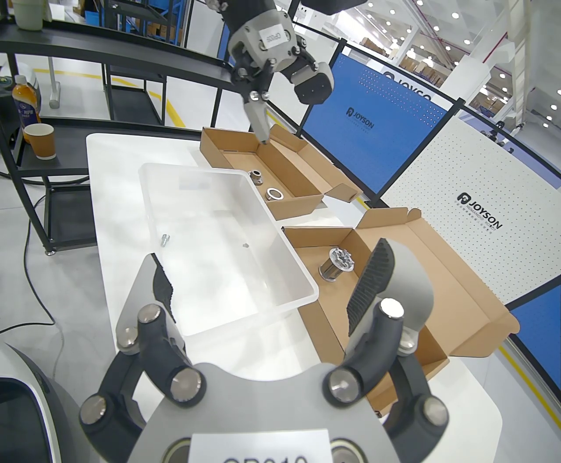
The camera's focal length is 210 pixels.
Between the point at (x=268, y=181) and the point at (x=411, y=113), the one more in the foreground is the point at (x=268, y=181).
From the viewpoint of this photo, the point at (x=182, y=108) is 2174 mm away.
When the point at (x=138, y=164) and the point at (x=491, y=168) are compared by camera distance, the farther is the point at (x=491, y=168).
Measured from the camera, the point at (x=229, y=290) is 350 mm away.
